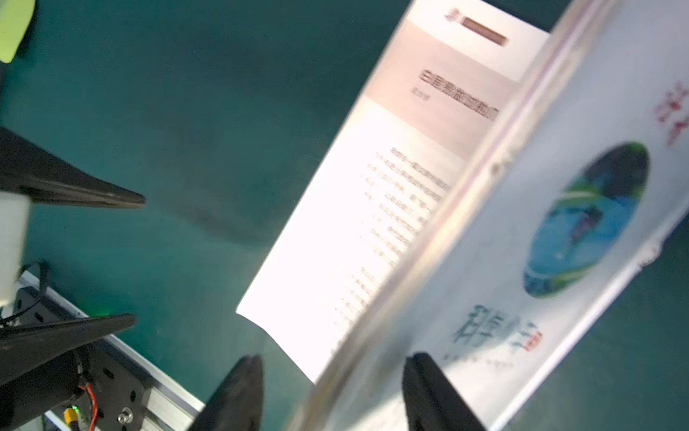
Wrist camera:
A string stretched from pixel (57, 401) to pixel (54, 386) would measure 0.6 inches.
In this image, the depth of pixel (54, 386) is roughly 10.5 inches.
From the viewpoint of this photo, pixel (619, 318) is 7.4 inches away.
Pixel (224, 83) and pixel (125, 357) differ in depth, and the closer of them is pixel (224, 83).
